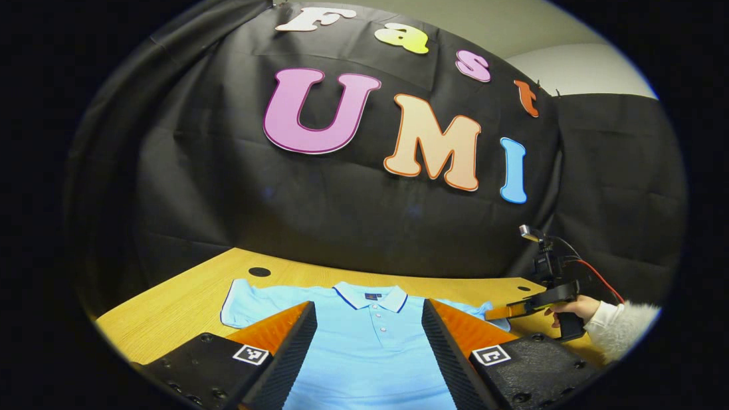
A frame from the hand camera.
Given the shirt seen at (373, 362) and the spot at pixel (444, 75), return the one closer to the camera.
shirt seen at (373, 362)
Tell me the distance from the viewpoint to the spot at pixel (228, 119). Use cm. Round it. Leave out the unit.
50
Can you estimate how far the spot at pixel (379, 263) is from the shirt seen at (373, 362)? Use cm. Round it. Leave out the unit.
40
